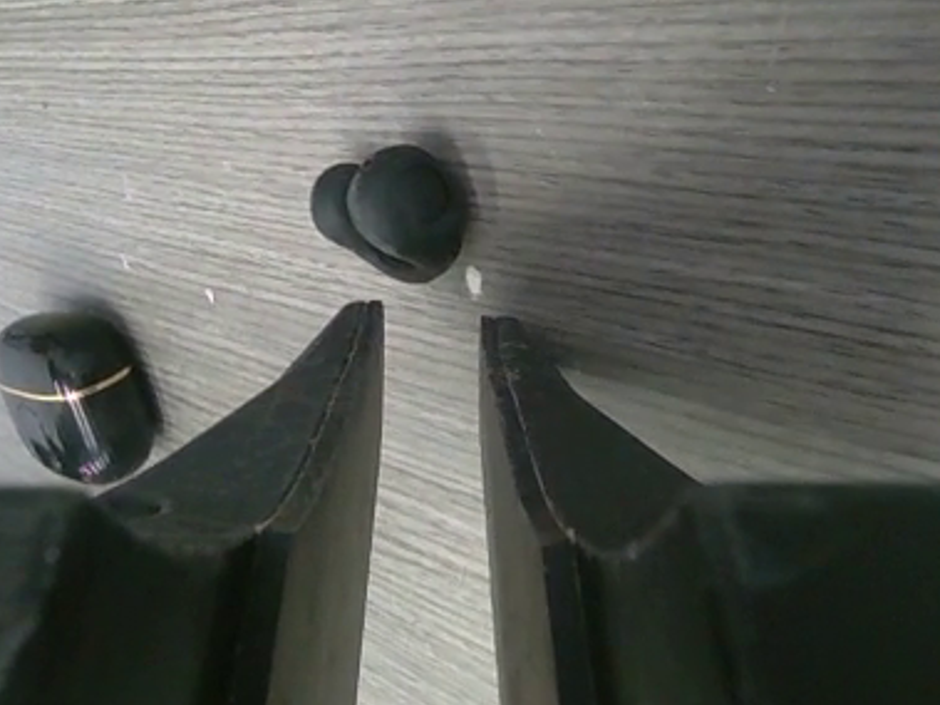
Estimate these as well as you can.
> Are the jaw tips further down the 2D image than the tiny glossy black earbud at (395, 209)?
Yes
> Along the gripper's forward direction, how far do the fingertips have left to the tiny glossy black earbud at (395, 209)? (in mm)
Approx. 10 millimeters
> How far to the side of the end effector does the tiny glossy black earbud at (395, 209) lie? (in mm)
Left by 4 millimeters
